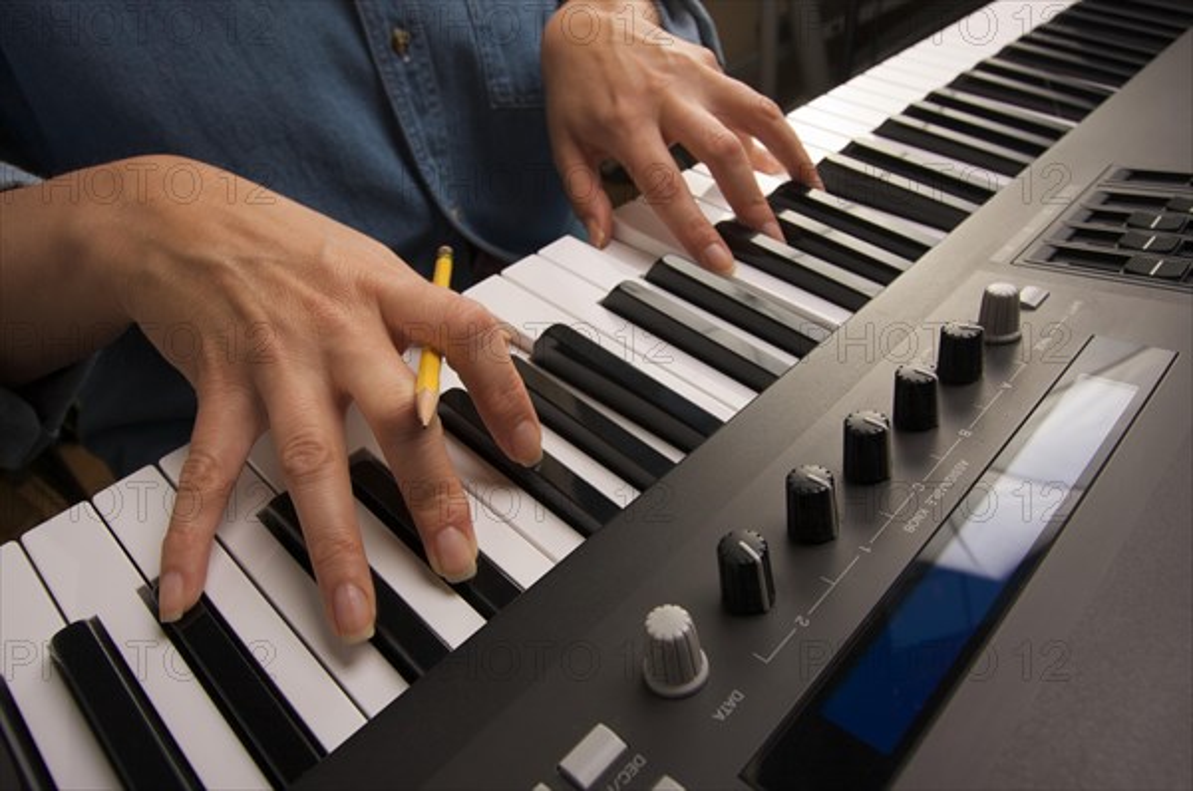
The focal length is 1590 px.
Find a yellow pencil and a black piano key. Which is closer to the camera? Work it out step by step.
Yellow pencil: at (430, 354), depth ≈ 55.0 cm
Black piano key: at (243, 692), depth ≈ 46.0 cm
Comparison: 46.0 < 55.0
Closer: black piano key
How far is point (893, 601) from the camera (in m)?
0.467
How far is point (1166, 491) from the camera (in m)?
0.480
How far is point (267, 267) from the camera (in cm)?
57.1
